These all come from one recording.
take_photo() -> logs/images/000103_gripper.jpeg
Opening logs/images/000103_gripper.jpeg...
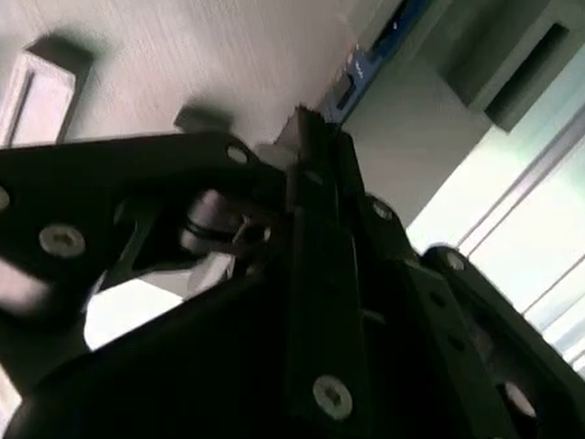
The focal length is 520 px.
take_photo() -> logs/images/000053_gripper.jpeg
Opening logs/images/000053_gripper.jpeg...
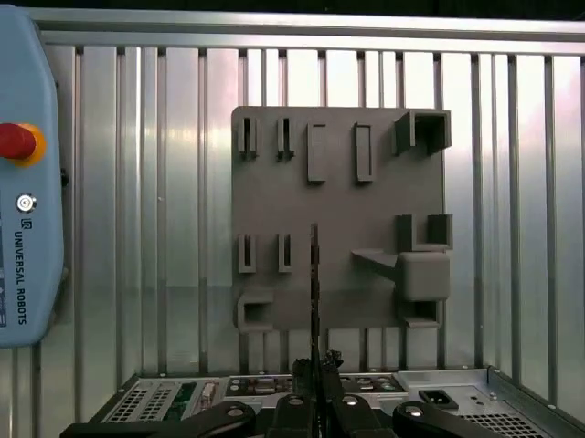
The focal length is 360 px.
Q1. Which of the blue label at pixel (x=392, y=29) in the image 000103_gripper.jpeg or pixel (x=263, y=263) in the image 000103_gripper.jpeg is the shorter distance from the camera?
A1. Pixel (x=263, y=263) in the image 000103_gripper.jpeg is nearer the lens.

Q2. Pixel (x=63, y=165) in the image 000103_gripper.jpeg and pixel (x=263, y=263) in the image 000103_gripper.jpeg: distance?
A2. roughly 0.040 meters

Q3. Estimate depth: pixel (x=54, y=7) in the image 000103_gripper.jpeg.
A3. Maybe 0.144 meters.

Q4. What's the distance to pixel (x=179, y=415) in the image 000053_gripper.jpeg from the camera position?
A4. Close to 0.274 meters.

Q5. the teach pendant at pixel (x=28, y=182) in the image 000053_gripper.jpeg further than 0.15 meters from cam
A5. Yes.

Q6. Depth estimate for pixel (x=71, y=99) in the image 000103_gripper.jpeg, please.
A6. Looks like 0.151 meters.

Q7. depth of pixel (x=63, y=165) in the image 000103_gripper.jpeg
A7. The camera is 0.087 meters from pixel (x=63, y=165) in the image 000103_gripper.jpeg.

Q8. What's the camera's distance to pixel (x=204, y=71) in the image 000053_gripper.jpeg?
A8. 0.358 meters, roughly.

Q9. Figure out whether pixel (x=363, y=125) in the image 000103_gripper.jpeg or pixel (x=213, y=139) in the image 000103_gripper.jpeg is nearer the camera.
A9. Pretty sure it's pixel (x=213, y=139) in the image 000103_gripper.jpeg.

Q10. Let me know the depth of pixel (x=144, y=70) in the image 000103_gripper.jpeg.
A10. Maybe 0.155 meters.

